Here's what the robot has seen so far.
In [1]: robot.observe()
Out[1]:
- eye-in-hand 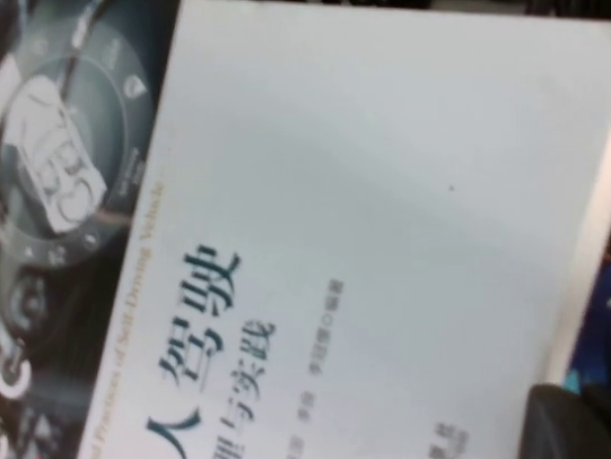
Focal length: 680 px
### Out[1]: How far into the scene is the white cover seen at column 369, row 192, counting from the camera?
5.4 inches

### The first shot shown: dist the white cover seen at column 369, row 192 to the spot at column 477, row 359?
1.5 inches

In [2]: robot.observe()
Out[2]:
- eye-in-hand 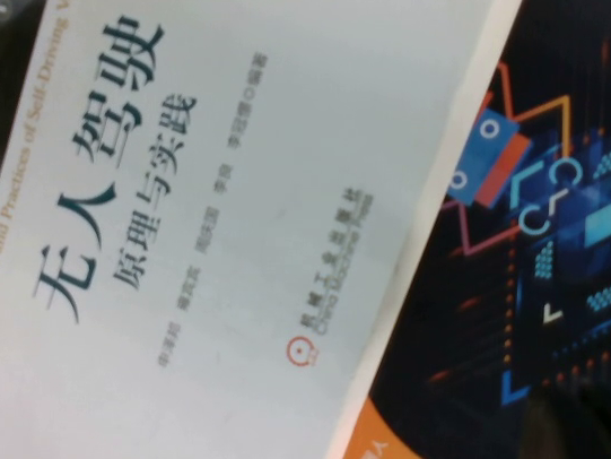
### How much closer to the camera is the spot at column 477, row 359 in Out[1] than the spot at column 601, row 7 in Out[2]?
0.9 inches

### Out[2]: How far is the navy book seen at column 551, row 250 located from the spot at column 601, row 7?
2.0 inches

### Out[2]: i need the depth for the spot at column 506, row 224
6.0 inches

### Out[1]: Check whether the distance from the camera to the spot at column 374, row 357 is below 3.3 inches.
no

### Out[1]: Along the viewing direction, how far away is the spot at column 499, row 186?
5.0 inches

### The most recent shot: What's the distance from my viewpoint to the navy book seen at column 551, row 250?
5.8 inches

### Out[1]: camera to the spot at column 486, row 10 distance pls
10.8 inches

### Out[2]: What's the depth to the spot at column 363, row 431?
6.3 inches

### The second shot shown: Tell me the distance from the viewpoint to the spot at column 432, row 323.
6.1 inches

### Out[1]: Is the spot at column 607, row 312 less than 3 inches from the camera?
no

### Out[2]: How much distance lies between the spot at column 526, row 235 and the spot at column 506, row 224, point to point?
0.2 inches

